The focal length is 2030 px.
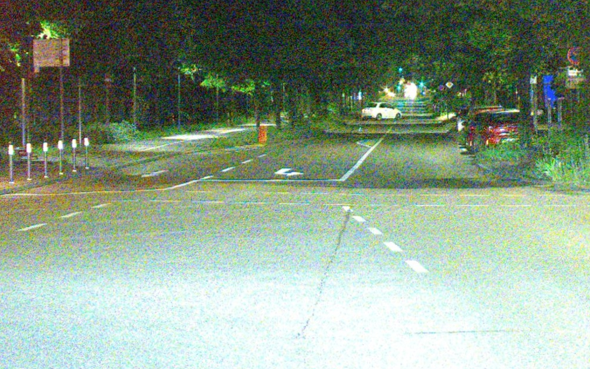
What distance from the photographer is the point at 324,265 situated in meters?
19.8

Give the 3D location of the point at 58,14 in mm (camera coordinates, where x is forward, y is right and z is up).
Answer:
(59771, -6976, 4973)

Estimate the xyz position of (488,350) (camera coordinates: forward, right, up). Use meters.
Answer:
(12.66, 1.21, -1.03)

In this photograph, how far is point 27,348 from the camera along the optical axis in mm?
12797

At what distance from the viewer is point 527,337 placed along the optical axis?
13404 millimetres

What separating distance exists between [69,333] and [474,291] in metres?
4.44

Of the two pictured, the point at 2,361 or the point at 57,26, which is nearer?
the point at 2,361

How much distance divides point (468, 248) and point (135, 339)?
956 cm

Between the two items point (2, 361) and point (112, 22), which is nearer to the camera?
point (2, 361)

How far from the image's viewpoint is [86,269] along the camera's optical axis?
18.9m

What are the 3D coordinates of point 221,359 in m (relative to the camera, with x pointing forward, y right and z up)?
(12.24, -0.44, -1.05)

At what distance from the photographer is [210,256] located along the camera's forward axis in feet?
68.0

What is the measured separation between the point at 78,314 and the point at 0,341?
1835 millimetres

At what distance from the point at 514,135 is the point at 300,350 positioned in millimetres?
49830

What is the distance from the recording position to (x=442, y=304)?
15833mm

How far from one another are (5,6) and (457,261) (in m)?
39.5

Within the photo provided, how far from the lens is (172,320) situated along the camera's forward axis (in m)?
14.5

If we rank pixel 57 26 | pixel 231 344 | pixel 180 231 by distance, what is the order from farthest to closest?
pixel 57 26, pixel 180 231, pixel 231 344

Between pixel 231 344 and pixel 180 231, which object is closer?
pixel 231 344

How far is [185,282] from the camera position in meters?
17.6

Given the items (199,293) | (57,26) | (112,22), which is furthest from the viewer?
(112,22)

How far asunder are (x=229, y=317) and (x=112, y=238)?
9009 mm

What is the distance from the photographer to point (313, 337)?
43.5 ft
